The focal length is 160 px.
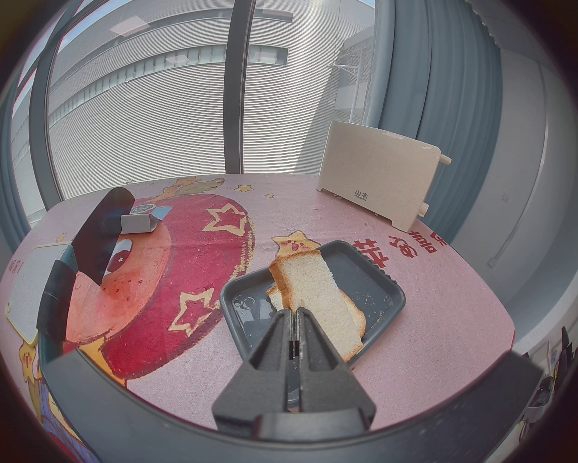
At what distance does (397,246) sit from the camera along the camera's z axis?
22.1cm

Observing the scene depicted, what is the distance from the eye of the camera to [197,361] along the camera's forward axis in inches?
3.29

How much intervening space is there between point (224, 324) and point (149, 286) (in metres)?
0.092

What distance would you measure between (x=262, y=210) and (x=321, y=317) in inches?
8.23

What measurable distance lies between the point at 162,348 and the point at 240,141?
2.320 feet

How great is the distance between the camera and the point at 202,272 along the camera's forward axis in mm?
150

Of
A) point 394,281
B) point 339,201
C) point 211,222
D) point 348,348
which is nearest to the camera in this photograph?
point 348,348

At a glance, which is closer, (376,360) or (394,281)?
(376,360)

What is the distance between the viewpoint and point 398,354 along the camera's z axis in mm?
95

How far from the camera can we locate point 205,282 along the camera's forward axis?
0.461 ft

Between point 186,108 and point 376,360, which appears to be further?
point 186,108

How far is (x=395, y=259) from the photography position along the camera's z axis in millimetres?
195

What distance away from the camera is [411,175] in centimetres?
21.5

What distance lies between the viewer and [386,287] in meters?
0.146

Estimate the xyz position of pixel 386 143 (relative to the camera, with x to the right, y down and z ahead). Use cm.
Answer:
(16.8, -15.2, 22.3)

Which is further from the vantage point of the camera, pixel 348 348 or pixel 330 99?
pixel 330 99

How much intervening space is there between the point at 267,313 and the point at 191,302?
2.75 inches

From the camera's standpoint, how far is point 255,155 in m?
0.686

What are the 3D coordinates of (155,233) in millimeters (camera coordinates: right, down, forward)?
(-193, 3, 185)

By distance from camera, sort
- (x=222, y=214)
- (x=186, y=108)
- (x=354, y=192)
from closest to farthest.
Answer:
(x=222, y=214), (x=354, y=192), (x=186, y=108)

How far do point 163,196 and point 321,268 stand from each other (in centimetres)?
35.2

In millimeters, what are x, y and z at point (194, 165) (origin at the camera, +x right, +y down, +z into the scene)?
(-460, -328, 666)

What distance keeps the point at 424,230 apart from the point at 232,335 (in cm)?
38.5
